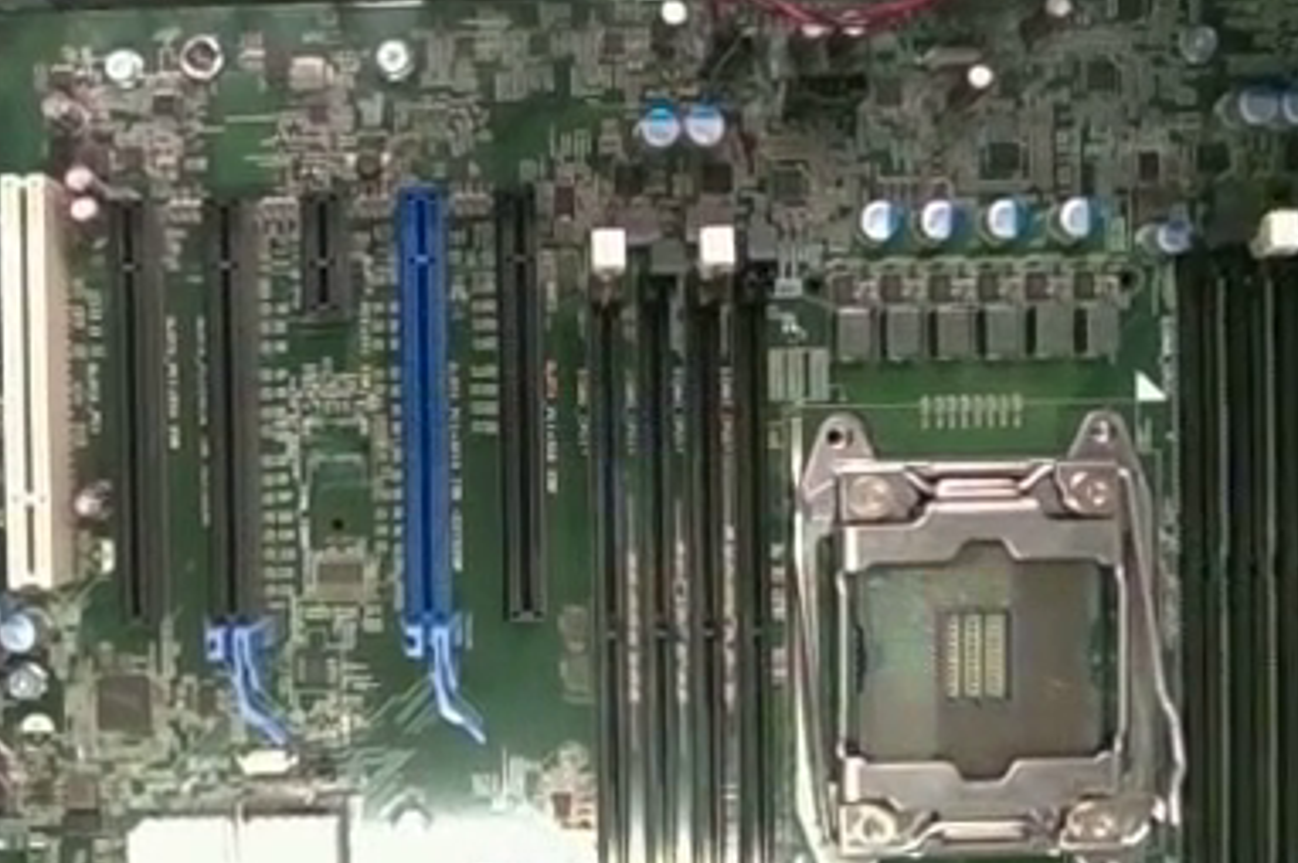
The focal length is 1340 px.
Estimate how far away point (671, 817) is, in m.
0.286
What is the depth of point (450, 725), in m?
0.288
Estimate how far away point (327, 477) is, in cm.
28.8
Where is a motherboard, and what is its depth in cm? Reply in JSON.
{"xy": [786, 480], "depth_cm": 28.4}
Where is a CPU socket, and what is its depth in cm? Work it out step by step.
Location: (983, 711)
Endpoints: (980, 460), (990, 854)
Span in pixels = √((990 − 980)² + (854 − 460)²) = 394 px
True span ≈ 8.4 cm
Distance from the camera = focal length × true span ÷ span in pixels = 1340 × 8.4 ÷ 394 = 28.6 cm
